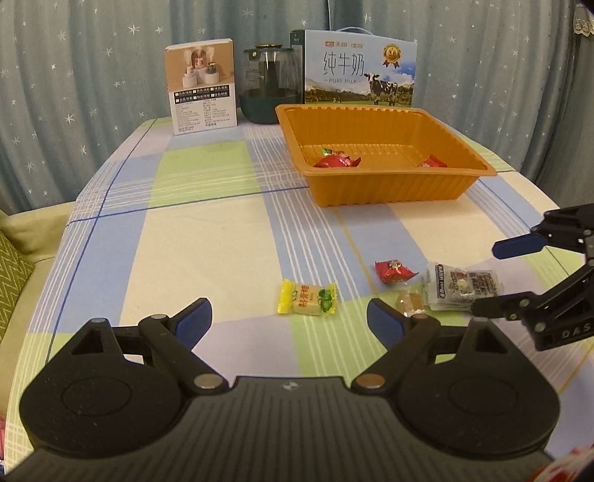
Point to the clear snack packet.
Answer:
(462,285)

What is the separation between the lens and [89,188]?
1.160ft

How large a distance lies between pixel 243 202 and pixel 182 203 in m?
0.079

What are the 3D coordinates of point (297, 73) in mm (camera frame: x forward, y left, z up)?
(501, -17, 333)

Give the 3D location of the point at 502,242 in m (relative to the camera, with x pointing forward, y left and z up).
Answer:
(0.207, -0.202, -0.007)

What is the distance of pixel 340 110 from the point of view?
407 mm

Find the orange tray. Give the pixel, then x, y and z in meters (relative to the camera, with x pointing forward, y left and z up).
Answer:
(389, 190), at (0.304, -0.116, 0.051)

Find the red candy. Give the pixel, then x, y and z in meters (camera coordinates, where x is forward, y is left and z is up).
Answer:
[393,270], at (0.222, -0.088, -0.030)

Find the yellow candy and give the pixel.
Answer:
(308, 298)

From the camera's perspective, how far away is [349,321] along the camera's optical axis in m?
0.208

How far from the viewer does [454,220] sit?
1.002 ft

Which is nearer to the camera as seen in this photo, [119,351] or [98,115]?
[119,351]

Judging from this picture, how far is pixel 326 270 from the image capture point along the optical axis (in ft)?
0.816

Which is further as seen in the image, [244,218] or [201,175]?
[201,175]

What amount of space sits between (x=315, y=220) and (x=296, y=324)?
131 millimetres

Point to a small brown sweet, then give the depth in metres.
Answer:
[410, 304], 0.205 metres

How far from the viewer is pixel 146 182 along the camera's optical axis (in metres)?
0.363

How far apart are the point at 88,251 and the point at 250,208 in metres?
0.201

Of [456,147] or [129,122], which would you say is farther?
[129,122]

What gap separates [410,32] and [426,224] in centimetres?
70.1

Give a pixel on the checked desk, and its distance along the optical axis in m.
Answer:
(207,237), 0.281 m

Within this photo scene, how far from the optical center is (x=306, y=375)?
174 millimetres

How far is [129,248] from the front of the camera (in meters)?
0.265
